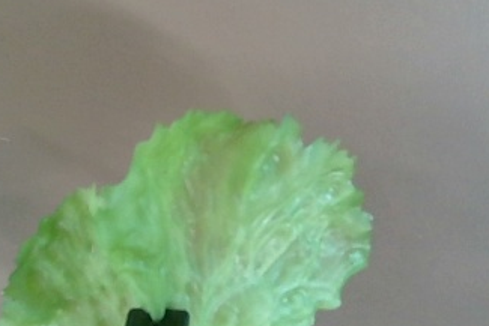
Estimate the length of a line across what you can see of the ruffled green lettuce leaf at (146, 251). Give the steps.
Actual size ≈ 11.2 cm
Edges: (4, 288), (361, 196)
Size in pixels = √((361 − 4)² + (288 − 196)²) = 369 px
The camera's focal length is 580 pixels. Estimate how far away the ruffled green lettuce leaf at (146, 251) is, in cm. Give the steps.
Depth = focal length × actual size / size in pixels = 580 × 11.2 / 369 = 17.6 cm
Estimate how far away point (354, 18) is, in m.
0.267
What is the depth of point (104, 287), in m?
0.162
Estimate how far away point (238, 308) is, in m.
0.164
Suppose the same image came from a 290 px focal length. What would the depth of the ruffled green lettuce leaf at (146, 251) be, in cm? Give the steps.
Depth = focal length × actual size / size in pixels = 290 × 11.2 / 369 = 8.8 cm
